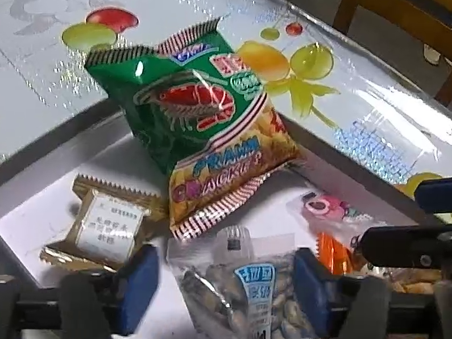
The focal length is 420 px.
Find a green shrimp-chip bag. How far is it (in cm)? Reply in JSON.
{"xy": [203, 116], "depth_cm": 23.8}
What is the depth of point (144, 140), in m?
0.275
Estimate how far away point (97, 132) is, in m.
0.282
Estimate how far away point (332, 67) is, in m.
0.405
